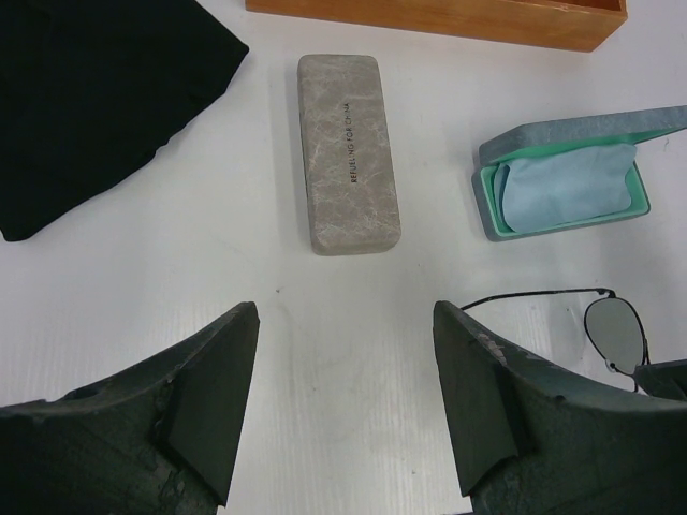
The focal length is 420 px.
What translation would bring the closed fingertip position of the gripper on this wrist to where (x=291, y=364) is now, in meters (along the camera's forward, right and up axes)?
(0.164, -0.041, -0.061)

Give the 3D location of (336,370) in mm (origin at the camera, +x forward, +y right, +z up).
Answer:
(318, -10, -86)

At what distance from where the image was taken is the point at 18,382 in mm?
279

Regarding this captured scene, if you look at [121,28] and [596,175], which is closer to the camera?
[121,28]

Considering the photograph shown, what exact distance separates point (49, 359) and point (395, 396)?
0.25 meters

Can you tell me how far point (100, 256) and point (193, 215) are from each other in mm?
72

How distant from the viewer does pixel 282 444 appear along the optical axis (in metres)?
0.30

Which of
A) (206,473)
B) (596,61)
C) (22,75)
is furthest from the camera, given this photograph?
(596,61)

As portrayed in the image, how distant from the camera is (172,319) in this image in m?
0.30

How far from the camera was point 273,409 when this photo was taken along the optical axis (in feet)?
1.00

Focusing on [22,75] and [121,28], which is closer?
[22,75]

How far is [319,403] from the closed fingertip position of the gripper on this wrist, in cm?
18.6

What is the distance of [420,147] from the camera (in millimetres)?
369

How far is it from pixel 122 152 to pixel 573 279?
38.1cm

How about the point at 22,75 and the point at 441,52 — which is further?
the point at 441,52

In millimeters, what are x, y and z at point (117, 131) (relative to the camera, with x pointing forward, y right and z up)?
(298, -167, 90)

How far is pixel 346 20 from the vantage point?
379 mm

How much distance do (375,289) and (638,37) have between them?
1.316 feet

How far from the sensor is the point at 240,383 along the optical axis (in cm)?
12.4

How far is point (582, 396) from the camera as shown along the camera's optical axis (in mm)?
68

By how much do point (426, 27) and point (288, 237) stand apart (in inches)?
9.42

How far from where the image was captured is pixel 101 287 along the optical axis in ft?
0.98

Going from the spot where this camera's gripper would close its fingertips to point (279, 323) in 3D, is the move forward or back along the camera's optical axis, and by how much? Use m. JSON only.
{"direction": "forward", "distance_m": 0.168}

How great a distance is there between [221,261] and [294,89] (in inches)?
6.34

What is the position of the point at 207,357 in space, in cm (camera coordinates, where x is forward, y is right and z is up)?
(9.5, -3.2, -2.3)

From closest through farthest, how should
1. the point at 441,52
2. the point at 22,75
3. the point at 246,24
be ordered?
the point at 22,75 → the point at 246,24 → the point at 441,52

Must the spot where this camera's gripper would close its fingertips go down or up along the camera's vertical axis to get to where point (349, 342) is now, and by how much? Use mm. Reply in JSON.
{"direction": "down", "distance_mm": 47}
